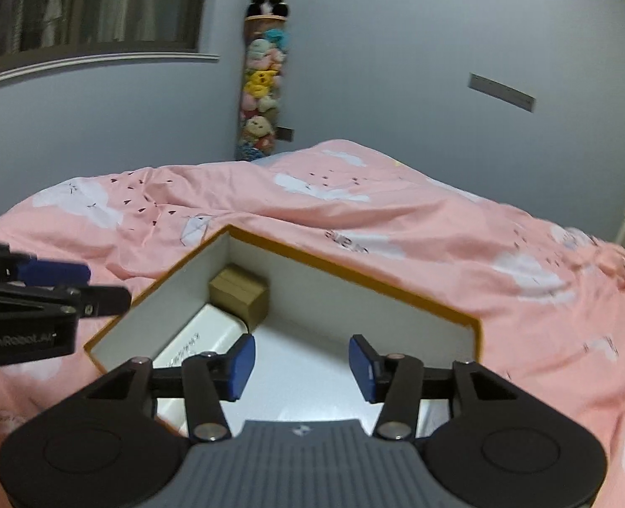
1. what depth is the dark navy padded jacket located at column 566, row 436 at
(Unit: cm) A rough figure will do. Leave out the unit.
not in view
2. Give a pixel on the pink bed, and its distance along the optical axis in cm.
column 392, row 218, 61 cm
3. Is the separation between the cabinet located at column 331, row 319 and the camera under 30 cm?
cabinet not visible
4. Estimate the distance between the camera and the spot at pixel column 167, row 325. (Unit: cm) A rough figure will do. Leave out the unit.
31
